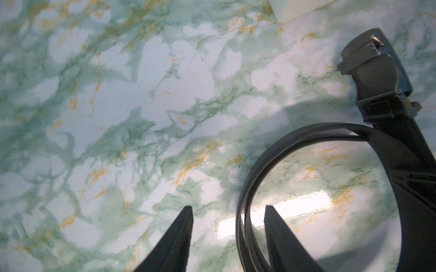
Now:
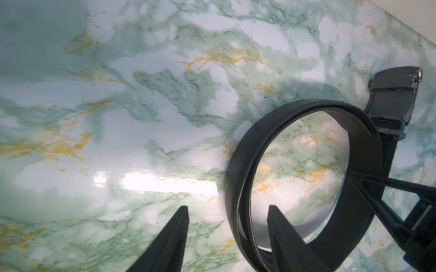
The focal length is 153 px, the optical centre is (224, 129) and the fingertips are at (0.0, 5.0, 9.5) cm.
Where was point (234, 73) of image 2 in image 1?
[206, 167]
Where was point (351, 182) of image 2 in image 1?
[397, 185]
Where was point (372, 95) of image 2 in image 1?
[355, 76]
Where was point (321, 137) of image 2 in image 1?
[319, 162]
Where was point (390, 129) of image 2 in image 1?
[393, 110]
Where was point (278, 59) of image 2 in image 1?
[233, 133]
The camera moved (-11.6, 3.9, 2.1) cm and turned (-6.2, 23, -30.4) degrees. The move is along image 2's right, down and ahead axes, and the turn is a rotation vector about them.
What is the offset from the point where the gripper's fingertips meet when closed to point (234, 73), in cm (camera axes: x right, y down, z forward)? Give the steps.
Same point in image 1: (206, 167)
Lens distortion: small
Without the rotation = (206, 167) rotated by (6.2, -23, 30.4) degrees = (125, 121)
Shift in x = 125 - 234 = -109 px
Pixels from centre = 125 - 224 = -99 px
Depth = (focal length × move right - pixels from centre × move ahead) / shift = (153 × (-11.6) - (-99) × 2.1) / (-109) = (-1774.8 - (-207.9)) / (-109) = -1566.9 / (-109) = 14.4 cm
Right of the camera ≈ 0.9 cm
Down from the camera ≈ -4.9 cm
From the fingertips = (right, down, depth) - fingertips = (0.9, -4.9, 14.4) - (0.0, 5.0, 9.5) = (0.9, -9.9, 4.9) cm
Between the fingers? no
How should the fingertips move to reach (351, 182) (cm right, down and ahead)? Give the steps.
Same point in image 1: (397, 185)
Lens distortion: small
Without the rotation = (397, 185) rotated by (6.2, -23, 30.4) degrees = (264, 201)
Shift in x = 264 - 351 = -87 px
Pixels from centre = 264 - 224 = 40 px
Depth = (focal length × move right - pixels from centre × move ahead) / shift = (153 × (-11.6) - 40 × 2.1) / (-87) = (-1774.8 - 84) / (-87) = -1858.8 / (-87) = 21.4 cm
Right of the camera ≈ 17.8 cm
Down from the camera ≈ 7.0 cm
From the fingertips = (right, down, depth) - fingertips = (17.8, 7.0, 21.4) - (0.0, 5.0, 9.5) = (17.8, 2.0, 11.9) cm
Between the fingers? no
